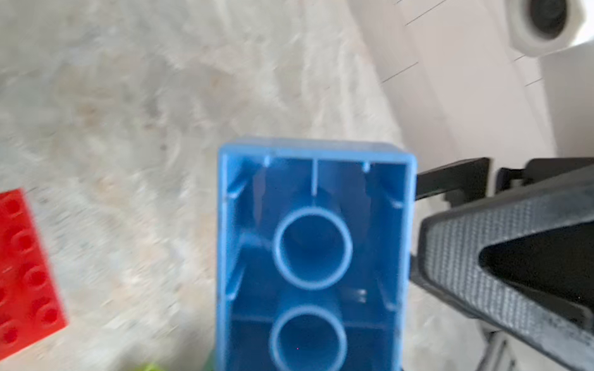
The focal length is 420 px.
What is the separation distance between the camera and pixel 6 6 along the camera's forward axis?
10.07 inches

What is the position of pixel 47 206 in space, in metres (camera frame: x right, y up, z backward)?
(-0.140, -0.010, -0.244)

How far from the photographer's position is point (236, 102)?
38.2 centimetres

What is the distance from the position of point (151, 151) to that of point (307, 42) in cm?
27.2

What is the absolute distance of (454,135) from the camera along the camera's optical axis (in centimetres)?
66.1

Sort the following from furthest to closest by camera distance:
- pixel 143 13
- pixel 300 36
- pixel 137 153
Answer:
pixel 300 36
pixel 143 13
pixel 137 153

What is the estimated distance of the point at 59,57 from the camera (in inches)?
10.73

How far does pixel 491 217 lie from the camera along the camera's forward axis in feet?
0.385

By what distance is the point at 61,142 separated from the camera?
0.259 m

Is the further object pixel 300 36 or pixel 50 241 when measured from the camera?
pixel 300 36

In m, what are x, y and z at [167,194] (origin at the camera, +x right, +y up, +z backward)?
(-0.091, -0.005, -0.303)

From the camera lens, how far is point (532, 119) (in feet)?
1.962

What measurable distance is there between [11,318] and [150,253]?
0.318 ft

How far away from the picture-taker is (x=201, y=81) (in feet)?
1.177

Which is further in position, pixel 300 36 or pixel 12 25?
pixel 300 36

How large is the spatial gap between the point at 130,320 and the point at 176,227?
6.3 cm

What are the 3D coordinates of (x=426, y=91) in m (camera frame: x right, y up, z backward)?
(0.207, 0.142, -0.666)

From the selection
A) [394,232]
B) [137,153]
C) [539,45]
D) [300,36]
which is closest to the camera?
[394,232]

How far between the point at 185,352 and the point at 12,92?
179mm

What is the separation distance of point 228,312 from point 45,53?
9.99 inches

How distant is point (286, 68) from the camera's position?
457 mm

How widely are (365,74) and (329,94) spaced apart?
12.3 centimetres

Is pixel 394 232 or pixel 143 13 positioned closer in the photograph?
pixel 394 232
